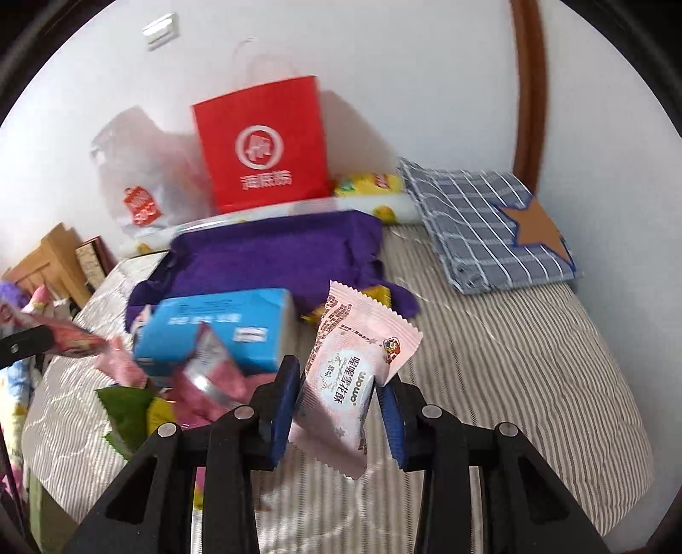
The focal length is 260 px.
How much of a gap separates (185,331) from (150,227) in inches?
15.72

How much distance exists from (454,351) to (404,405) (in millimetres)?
187

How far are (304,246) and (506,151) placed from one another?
53.6 cm

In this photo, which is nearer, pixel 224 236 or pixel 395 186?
pixel 224 236

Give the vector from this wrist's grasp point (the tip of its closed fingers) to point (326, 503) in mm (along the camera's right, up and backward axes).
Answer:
(-9, -116, -20)

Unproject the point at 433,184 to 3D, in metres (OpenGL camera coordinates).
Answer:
(0.171, 0.200, -0.414)

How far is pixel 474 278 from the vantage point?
0.285 metres

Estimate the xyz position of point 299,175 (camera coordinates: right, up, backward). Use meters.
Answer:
(-0.068, 0.216, -0.431)

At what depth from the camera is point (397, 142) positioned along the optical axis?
0.484 metres

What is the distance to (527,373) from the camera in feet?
0.680

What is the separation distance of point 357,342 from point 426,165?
1.812 feet

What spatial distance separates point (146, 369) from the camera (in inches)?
7.97

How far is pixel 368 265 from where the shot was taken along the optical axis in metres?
0.296

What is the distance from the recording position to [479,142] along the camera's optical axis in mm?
460

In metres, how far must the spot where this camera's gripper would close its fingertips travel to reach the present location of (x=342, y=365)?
0.032

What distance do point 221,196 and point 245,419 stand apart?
0.499m

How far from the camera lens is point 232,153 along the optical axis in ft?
1.311

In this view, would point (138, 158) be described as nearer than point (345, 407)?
No

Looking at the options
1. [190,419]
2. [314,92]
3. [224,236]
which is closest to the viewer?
[190,419]

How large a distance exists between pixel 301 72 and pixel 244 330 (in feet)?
1.651

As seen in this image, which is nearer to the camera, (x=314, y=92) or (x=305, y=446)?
(x=305, y=446)

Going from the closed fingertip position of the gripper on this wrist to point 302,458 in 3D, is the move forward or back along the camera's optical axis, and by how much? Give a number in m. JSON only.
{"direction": "forward", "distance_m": 0.049}

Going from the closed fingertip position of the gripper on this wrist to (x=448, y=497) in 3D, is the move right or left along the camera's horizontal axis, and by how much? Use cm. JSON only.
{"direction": "right", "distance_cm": 2.5}

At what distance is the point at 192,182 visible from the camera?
0.449m

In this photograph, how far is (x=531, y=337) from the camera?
238 millimetres

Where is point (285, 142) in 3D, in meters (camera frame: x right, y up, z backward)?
(-0.089, 0.264, -0.388)

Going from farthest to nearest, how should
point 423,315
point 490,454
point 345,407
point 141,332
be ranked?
point 423,315 > point 141,332 > point 345,407 > point 490,454
